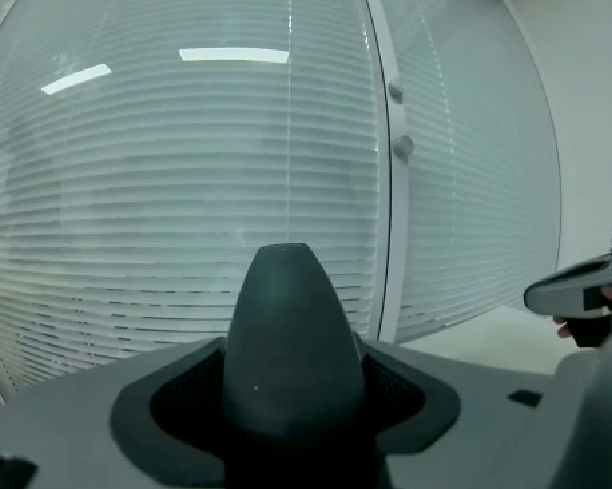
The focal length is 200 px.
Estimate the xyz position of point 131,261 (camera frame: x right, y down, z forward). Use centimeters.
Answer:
(-24.3, 2.4, 22.4)

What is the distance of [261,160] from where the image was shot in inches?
10.09

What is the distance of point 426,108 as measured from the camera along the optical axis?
1.008ft

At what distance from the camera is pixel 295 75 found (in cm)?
24.9

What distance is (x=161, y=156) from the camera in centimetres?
21.8

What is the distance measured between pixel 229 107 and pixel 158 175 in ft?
0.441

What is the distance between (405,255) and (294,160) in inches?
9.25

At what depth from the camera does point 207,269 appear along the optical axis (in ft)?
0.841

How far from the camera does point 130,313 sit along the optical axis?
230 mm

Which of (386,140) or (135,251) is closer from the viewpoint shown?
(135,251)

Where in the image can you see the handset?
(599, 329)

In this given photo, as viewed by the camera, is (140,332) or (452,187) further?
(452,187)

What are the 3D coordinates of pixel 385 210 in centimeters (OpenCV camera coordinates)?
(12.7, -5.4, 31.0)

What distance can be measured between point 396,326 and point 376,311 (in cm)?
5.1

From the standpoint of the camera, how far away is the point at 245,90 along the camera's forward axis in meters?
0.235

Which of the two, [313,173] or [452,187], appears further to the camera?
[452,187]

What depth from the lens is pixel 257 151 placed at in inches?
9.96

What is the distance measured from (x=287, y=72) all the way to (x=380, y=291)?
0.376 metres
